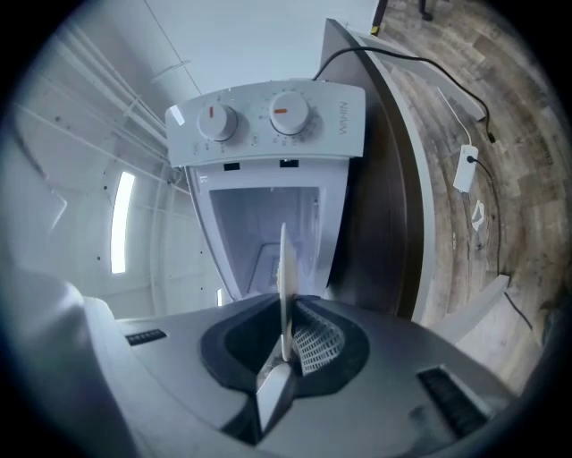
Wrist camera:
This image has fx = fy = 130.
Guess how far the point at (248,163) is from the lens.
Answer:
17.1 cm
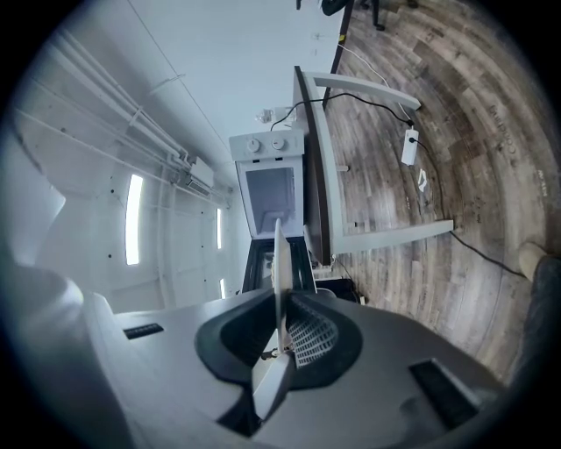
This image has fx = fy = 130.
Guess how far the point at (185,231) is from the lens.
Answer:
298.9 cm
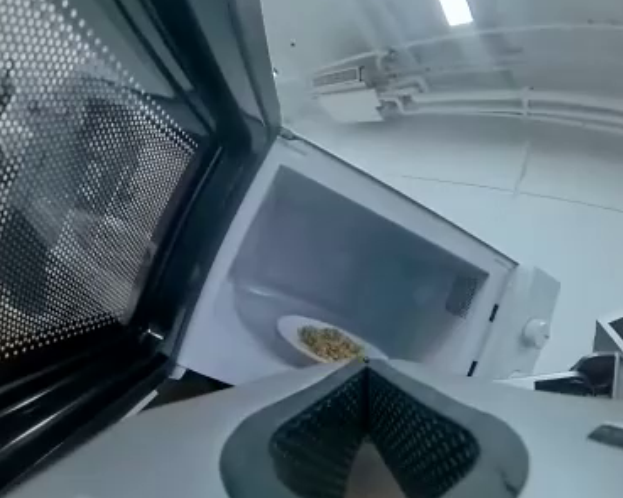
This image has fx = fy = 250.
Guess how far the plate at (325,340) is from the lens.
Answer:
31.4 cm
